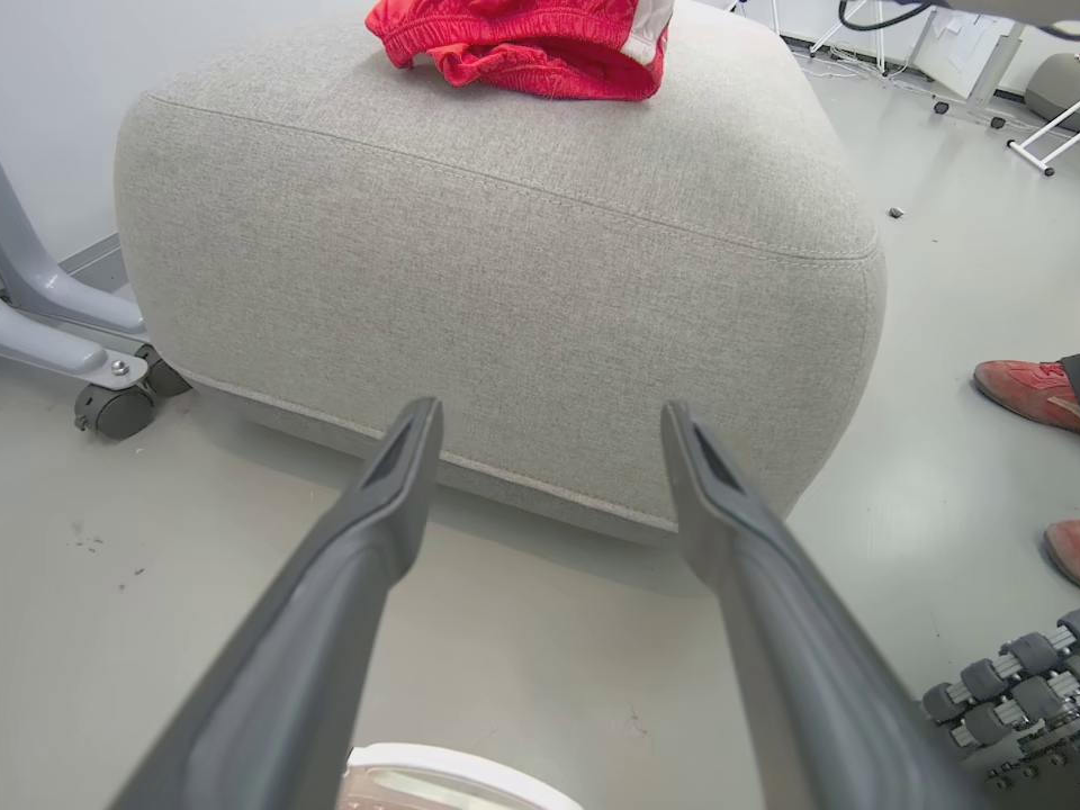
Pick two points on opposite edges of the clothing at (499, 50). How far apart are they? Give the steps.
Actual size ≈ 17.4 cm
Edges: (386, 50), (664, 50)
Size in pixels = 664 - 386 = 278 px
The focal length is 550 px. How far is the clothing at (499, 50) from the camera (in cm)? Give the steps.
Depth = focal length · actual size / size in pixels = 550 · 17.4 / 278 = 34.4 cm
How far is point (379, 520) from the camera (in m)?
0.079
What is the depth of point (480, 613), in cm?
45.6
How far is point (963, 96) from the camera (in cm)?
253.7
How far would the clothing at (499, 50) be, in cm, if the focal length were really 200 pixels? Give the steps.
Depth = focal length · actual size / size in pixels = 200 · 17.4 / 278 = 12.5 cm
